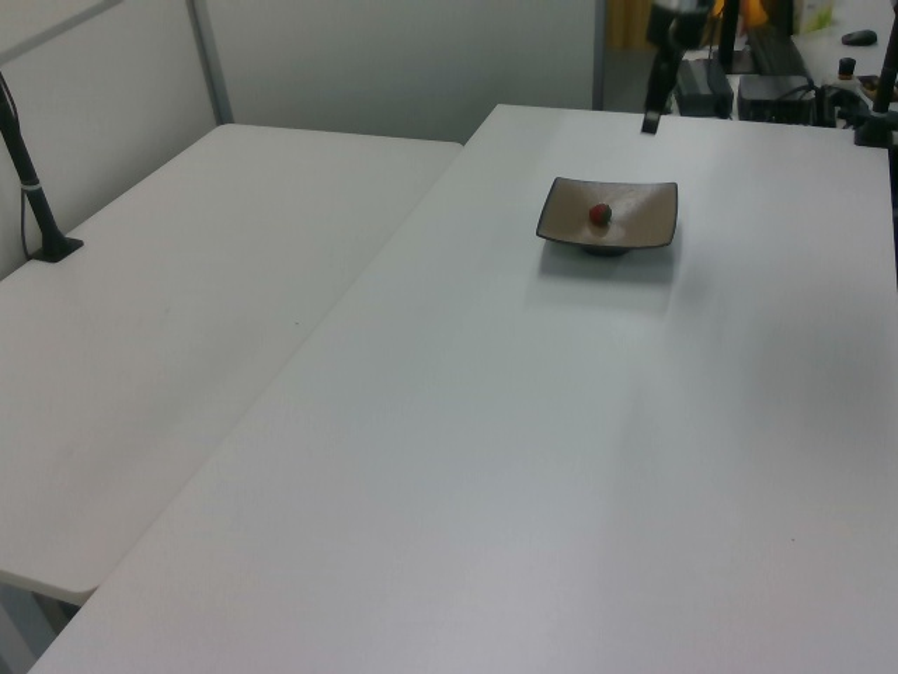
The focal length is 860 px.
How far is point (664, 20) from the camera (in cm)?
111.6
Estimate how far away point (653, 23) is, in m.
1.133
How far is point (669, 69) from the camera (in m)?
1.120
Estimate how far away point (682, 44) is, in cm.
112.7
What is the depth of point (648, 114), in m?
1.174
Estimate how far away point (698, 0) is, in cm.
108.4
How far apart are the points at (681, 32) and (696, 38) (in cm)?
2.6
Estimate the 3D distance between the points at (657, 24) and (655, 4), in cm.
3.3
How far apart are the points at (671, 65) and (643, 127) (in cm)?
9.1
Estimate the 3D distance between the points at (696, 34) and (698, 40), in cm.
1.0
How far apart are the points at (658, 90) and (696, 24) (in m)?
0.093
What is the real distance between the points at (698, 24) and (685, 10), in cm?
2.6
